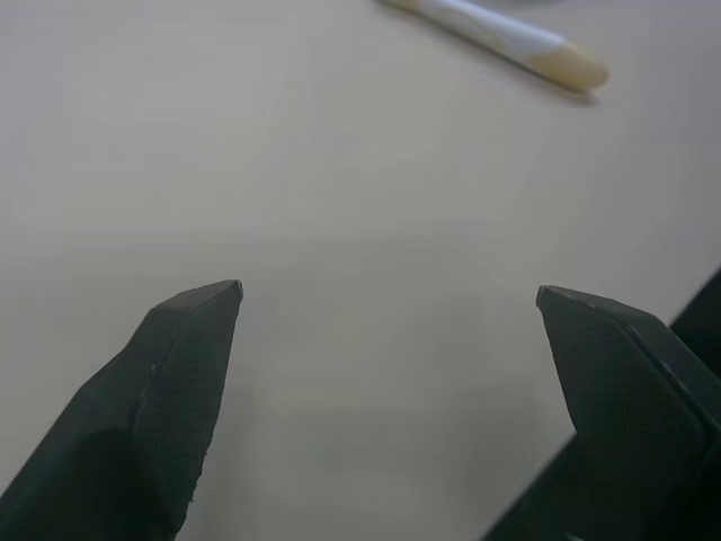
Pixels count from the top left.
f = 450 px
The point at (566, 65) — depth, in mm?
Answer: 175 mm
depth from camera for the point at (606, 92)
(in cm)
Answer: 16.6 cm
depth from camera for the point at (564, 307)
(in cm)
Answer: 8.9 cm
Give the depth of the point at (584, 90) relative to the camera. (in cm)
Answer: 16.9 cm
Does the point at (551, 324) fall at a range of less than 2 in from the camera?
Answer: no
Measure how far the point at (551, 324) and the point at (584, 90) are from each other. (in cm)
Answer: 12.0 cm
